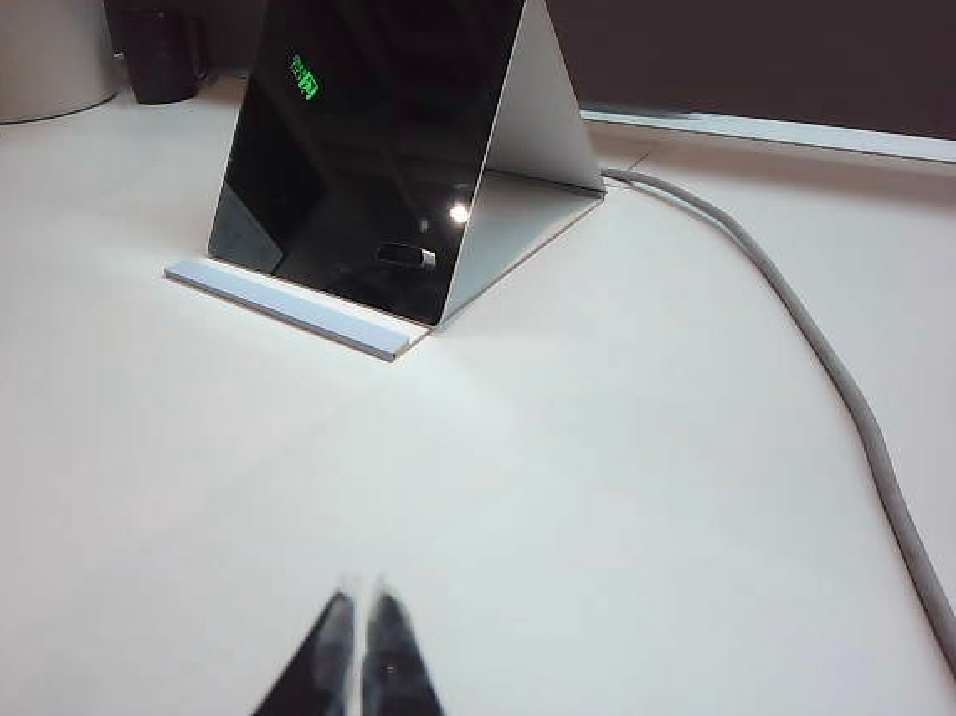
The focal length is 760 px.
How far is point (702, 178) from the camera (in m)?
0.61
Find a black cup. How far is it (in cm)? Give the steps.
Pixel: (164, 42)
Endpoints: (126, 58), (206, 50)
Size in the image = √((206 − 126)² + (58 − 50)²) = 80 px
True size ≈ 9.2 cm
Depth = focal length × true size / size in the image = 760 × 9.2 / 80 = 87.4 cm
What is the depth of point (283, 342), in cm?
43.1
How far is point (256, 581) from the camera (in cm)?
28.5
